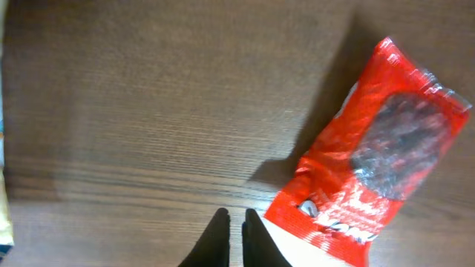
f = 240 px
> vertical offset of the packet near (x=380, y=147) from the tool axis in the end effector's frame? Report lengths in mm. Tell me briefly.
It's 20 mm down.
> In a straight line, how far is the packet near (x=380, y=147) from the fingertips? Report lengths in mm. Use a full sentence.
The distance from the fingertips to the packet near (x=380, y=147) is 155 mm.
